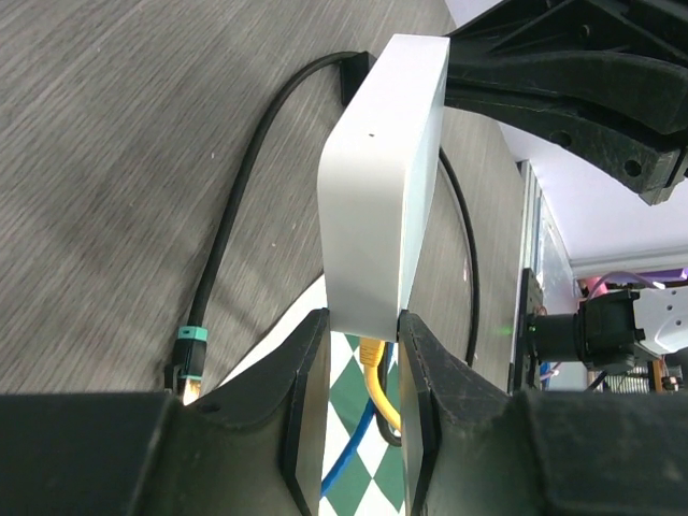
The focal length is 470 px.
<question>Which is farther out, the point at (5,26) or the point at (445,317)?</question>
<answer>the point at (445,317)</answer>
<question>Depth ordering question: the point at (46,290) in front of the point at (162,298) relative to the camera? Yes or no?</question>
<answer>yes</answer>
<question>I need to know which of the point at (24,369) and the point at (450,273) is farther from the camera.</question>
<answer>the point at (450,273)</answer>
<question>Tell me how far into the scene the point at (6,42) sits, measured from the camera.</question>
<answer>17.1 centimeters</answer>
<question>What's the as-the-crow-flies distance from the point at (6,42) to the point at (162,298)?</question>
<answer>10.9 centimeters</answer>
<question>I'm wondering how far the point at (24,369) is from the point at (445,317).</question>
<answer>33.6 centimeters</answer>
